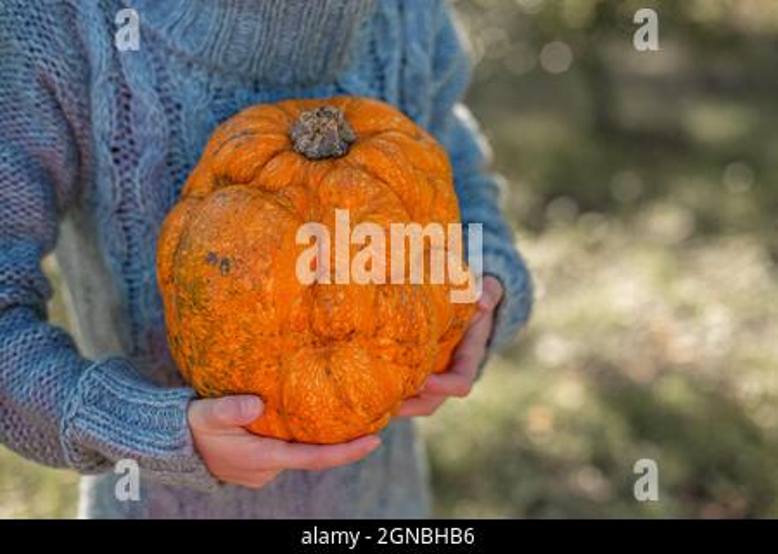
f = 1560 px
How wide is the orange pumpkin from the gripper's point of view? -> Just about 20.9 centimetres.
How wide is the pumpkin stem, so I know how far to open the claw? -> Looks like 4.2 centimetres.
How far do you reckon the pumpkin stem at (322,134) is from the orange pumpkin at (261,284)? -> It comes to 11.8 centimetres.
Give the depth of the pumpkin stem relative to the camera. -> Around 105.8 centimetres.
